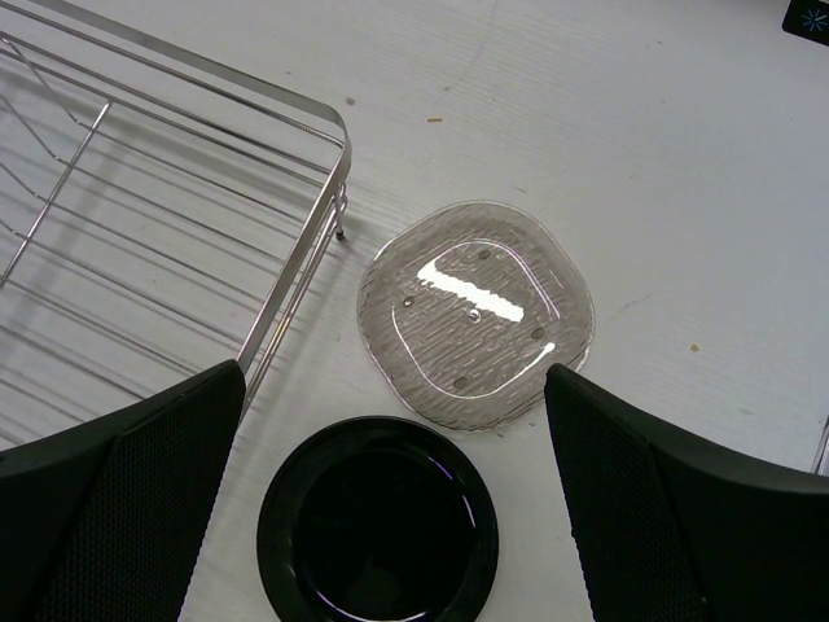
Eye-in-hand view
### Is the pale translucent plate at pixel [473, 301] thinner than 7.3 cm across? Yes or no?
no

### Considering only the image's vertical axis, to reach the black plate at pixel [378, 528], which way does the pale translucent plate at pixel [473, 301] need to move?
down

